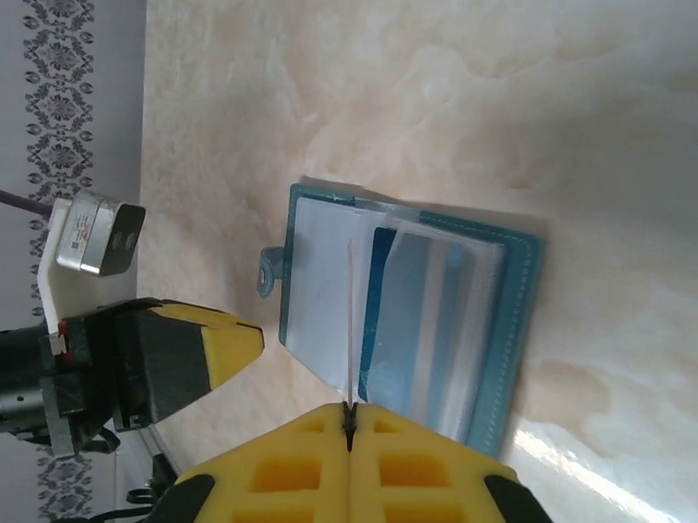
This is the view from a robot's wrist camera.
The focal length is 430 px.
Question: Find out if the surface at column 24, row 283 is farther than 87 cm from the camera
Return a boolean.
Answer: False

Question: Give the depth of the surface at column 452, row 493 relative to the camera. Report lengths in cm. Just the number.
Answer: 5.9

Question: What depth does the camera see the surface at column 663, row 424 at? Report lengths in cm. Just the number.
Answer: 12.7

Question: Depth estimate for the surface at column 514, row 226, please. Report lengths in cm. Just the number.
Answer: 15.9

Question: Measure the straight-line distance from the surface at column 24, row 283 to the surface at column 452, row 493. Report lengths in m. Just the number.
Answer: 0.662

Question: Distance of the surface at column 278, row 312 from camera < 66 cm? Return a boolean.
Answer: True

